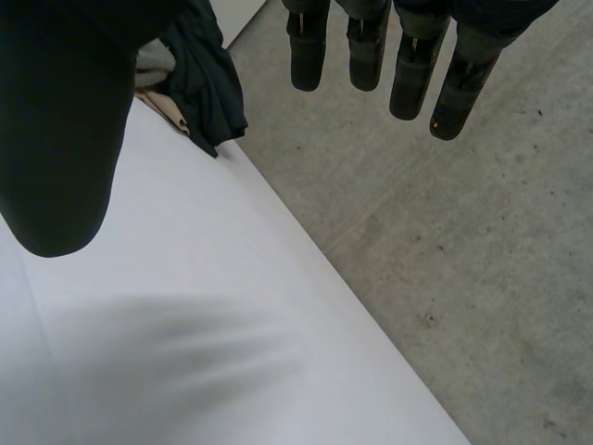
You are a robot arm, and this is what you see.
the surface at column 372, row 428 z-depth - 34 cm
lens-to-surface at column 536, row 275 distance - 54 cm
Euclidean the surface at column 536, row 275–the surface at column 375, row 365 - 29 cm
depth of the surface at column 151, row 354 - 22 cm
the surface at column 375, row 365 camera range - 48 cm
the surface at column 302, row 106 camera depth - 80 cm
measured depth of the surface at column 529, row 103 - 59 cm
